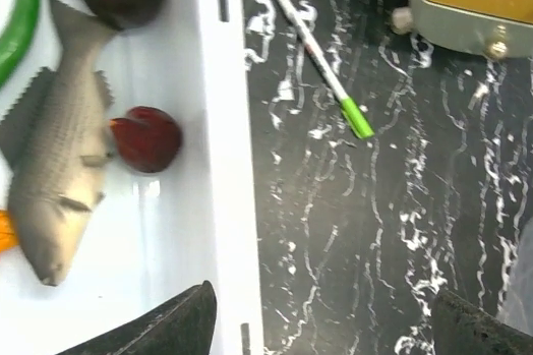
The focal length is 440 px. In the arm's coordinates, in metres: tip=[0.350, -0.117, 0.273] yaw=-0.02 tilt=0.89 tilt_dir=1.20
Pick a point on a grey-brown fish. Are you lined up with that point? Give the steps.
Grey-brown fish: pixel (51, 130)
Spot straight below the gripper: (248, 263)
Gap right in the image ≈ -0.115 m
Gap up in the image ≈ 0.089 m
Image right, in the arm's axes = (cos(yaw), sin(yaw)) = (cos(-0.02), sin(-0.02)) = (1.000, -0.020)
Image up, in the arm's axes = (-sin(yaw), cos(yaw)) = (0.020, 1.000)
Move = gap right × image right + gap up × image up = -0.115 × (1.000, -0.020) + 0.089 × (0.020, 1.000) = (-0.113, 0.091) m
Target = tip + move = (0.350, -0.117) + (-0.113, 0.091) = (0.237, -0.026) m
Length of the move = √((-0.113)² + 0.091²) = 0.145 m
Lined up (within 0.02 m)? 0.145 ≥ 0.02, so no
